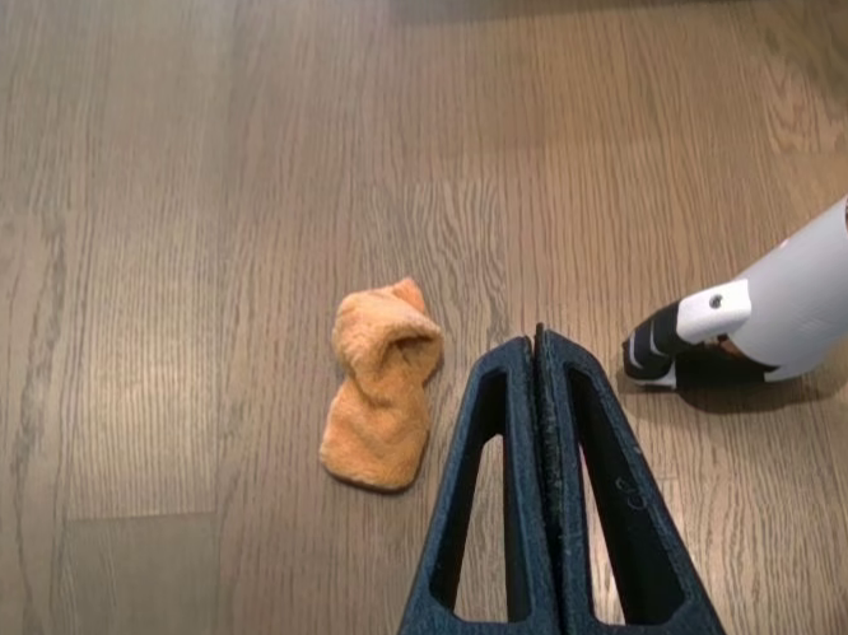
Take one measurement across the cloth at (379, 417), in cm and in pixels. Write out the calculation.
Actual size ≈ 17.9 cm
Endpoints: (371, 490), (394, 283)
Apparent size = sqrt((394 - 371)^2 + (490 - 283)^2) = 208 px
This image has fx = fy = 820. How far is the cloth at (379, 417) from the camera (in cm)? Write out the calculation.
Distance from the camera = focal length * actual size / apparent size = 820 * 17.9 / 208 = 70.6 cm
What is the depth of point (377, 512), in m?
0.665
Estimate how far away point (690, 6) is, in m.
0.820
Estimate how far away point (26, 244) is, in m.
0.761
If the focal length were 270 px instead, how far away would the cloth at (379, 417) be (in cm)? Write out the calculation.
Distance from the camera = focal length * actual size / apparent size = 270 * 17.9 / 208 = 23.2 cm
